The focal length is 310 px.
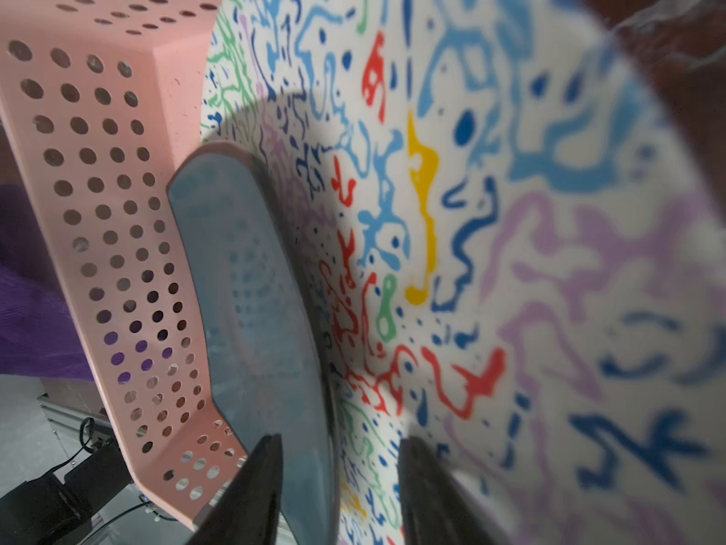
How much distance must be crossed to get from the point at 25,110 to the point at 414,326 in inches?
8.24

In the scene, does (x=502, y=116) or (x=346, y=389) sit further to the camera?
(x=346, y=389)

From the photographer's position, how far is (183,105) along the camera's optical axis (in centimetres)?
19.0

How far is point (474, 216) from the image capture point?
2.45 inches

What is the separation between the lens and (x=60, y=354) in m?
0.191

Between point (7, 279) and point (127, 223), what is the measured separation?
63 mm

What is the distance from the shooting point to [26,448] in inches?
21.03

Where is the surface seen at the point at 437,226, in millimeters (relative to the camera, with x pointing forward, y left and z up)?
(69, -16, 9)

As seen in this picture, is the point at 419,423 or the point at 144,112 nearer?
the point at 419,423

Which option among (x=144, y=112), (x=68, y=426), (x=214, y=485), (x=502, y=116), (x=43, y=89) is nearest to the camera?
(x=502, y=116)

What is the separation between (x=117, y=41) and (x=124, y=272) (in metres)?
0.128

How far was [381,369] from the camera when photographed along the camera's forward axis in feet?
0.330

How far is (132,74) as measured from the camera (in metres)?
0.178

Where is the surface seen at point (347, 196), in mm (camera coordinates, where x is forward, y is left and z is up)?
(92, 5, 21)

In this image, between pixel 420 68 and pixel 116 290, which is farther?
pixel 116 290

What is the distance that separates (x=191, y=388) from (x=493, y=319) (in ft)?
0.869

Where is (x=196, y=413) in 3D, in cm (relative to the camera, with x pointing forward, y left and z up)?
(25.4, 14.5, -11.4)

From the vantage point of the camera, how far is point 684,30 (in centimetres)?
10.8

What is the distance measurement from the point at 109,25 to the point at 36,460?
789mm

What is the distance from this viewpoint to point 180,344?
234mm

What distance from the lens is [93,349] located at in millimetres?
182

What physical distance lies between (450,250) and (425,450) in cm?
5.1

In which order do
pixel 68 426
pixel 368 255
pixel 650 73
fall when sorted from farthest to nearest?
pixel 68 426, pixel 650 73, pixel 368 255
